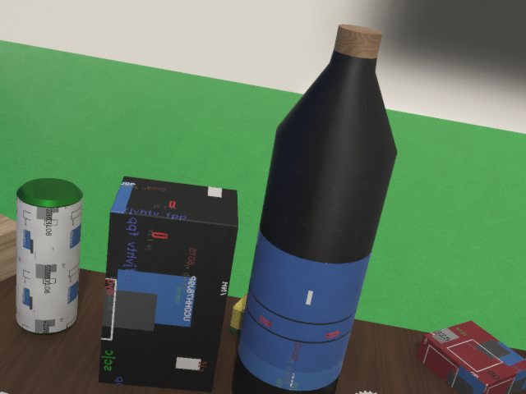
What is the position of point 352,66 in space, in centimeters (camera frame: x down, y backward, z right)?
(-8.6, -41.9, 5.9)

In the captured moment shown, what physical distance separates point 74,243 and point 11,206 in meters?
2.093

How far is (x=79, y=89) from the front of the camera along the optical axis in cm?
404.0

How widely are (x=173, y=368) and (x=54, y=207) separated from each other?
0.535ft

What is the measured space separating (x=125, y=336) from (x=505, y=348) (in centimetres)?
36.3

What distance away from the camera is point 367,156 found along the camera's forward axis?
41.9 cm

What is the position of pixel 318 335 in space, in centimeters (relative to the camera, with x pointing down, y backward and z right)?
(10.3, -47.2, 4.1)

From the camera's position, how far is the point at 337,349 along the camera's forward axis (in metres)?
0.490

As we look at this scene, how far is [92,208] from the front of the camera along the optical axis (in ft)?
8.412

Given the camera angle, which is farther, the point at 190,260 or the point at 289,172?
the point at 190,260

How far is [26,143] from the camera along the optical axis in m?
3.079

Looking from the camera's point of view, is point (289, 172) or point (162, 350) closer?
point (289, 172)

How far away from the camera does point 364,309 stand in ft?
7.187

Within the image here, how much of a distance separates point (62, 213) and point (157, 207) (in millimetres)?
95

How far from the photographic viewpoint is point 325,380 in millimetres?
498

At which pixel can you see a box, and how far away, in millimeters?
(167, 283), 486 millimeters

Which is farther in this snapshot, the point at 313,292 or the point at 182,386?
the point at 182,386

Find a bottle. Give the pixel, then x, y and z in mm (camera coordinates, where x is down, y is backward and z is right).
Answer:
(317,226), at (20, -435, 38)

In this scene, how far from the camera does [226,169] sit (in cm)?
318.0
